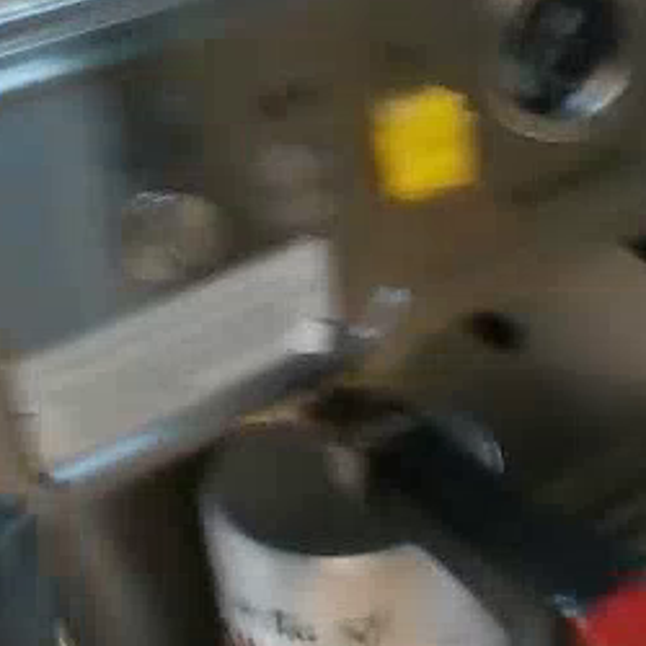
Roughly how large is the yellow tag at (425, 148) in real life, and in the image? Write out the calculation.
Physical size ≈ 2.5 cm
Edges: (419, 86), (431, 197)
Size in pixels = √((431 − 419)² + (197 − 86)²) = 112 px
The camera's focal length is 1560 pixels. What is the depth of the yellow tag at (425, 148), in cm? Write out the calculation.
Distance = focal length × physical size / size in pixels = 1560 × 2.5 / 112 = 34.8 cm
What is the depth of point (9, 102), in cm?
27.0
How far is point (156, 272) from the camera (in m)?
0.303
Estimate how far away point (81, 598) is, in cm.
45.9
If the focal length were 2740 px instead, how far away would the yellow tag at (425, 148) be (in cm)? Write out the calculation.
Distance = focal length × physical size / size in pixels = 2740 × 2.5 / 112 = 61.2 cm
